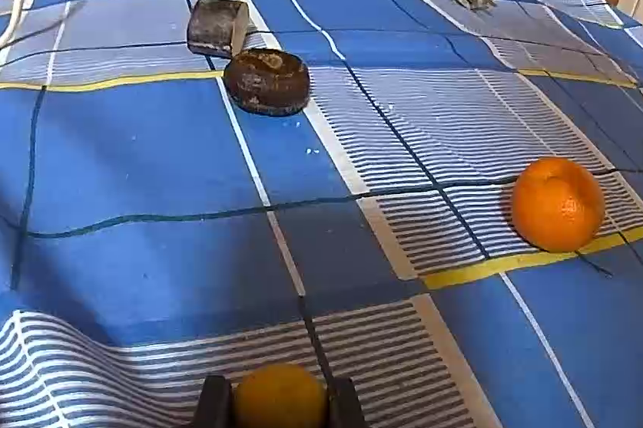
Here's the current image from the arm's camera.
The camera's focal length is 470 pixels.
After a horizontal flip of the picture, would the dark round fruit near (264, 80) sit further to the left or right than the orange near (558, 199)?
right
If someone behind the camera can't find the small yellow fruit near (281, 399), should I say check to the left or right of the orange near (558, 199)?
left
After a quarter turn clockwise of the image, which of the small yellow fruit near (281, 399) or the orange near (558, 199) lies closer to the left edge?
the small yellow fruit
